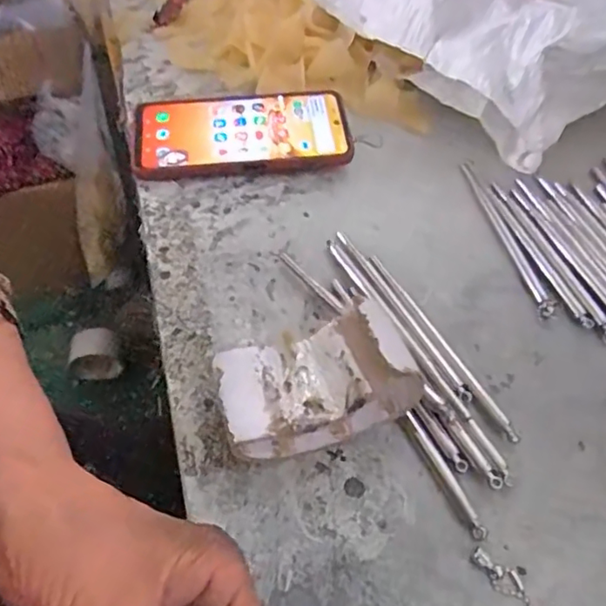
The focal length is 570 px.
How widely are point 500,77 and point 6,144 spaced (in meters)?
0.736

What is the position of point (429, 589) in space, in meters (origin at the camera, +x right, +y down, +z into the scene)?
(0.059, 0.134, 0.266)

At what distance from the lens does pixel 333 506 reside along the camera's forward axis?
28.6cm

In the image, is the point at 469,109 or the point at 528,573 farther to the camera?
the point at 469,109

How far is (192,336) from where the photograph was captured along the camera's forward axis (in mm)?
342

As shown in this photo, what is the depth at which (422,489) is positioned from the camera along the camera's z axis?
295 millimetres

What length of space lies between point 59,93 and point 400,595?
82.8 centimetres

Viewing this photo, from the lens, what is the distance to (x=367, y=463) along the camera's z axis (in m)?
0.302

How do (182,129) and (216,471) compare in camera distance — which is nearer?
(216,471)

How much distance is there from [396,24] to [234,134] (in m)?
0.192

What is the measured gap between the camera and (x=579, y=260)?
1.299 ft

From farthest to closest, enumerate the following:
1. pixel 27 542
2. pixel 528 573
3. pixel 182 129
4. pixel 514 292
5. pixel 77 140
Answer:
pixel 77 140 → pixel 182 129 → pixel 514 292 → pixel 528 573 → pixel 27 542

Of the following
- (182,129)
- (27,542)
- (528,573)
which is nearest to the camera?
(27,542)

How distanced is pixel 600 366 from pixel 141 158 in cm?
34.5

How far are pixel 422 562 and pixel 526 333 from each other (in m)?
0.161

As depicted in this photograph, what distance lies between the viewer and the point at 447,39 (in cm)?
45.6

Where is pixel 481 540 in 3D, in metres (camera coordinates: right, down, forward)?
(0.088, 0.117, 0.279)

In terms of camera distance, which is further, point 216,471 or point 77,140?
point 77,140

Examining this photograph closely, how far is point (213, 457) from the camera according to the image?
0.979 feet

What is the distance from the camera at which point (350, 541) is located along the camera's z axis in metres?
0.276

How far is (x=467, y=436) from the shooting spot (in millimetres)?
304

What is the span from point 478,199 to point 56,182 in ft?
2.312

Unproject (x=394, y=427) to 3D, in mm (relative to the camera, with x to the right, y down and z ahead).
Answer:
(51, 69, 316)
